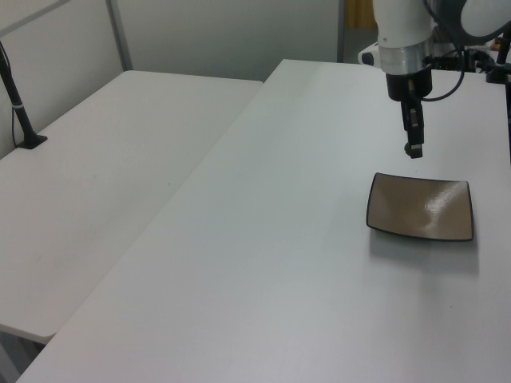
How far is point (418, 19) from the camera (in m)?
0.76
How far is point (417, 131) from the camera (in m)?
0.85
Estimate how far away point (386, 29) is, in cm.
78.1
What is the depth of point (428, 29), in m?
0.78
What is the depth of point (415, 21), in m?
0.76
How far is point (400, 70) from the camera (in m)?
0.81
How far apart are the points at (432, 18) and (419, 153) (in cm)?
24.6
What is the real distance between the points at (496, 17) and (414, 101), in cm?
20.2
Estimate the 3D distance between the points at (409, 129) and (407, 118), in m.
0.03
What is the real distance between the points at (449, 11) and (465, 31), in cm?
3.6
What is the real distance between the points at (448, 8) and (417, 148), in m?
0.29
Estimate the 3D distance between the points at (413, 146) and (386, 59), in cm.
18.1
